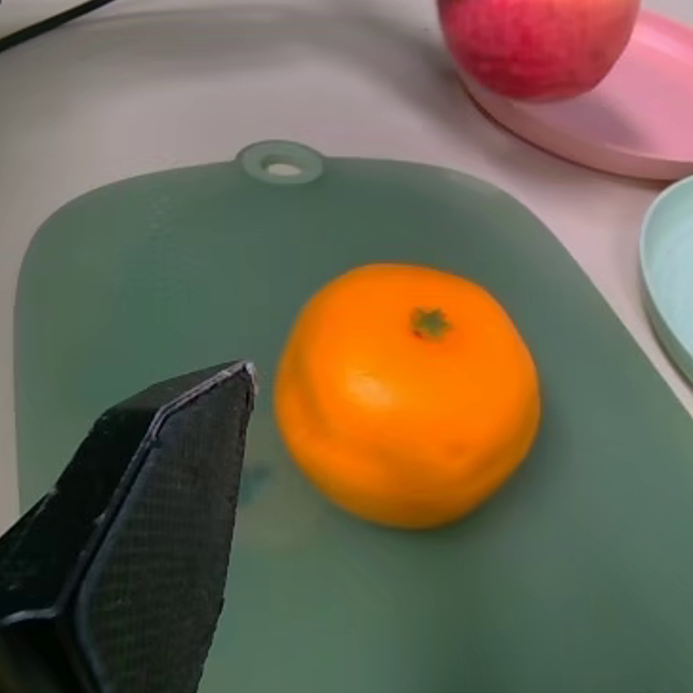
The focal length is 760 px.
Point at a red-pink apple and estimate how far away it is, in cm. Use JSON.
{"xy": [543, 39], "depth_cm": 28.9}
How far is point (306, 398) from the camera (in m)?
0.195
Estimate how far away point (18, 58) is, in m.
0.352
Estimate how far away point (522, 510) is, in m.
0.232
